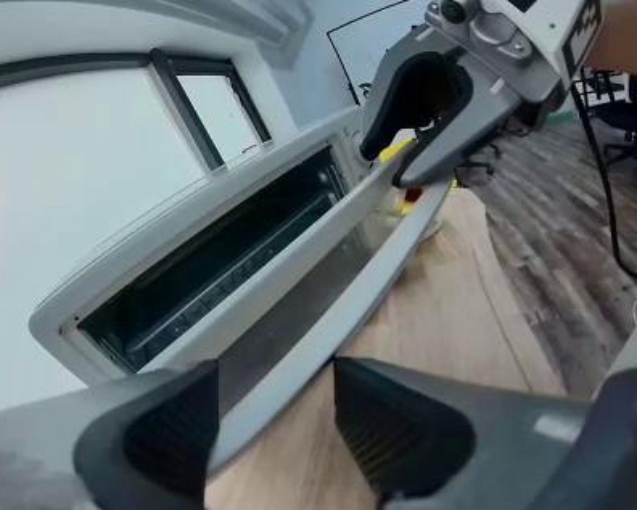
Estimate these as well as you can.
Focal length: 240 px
closer: the handle bar seen at x=345, y=301 or pixel x=222, y=182 - the handle bar seen at x=345, y=301
foreground pick, pixel x=172, y=63 vs pixel x=106, y=298 - pixel x=106, y=298
pixel x=480, y=219 depth from viewpoint - 46 cm
distance from camera to pixel x=300, y=57 - 223 cm
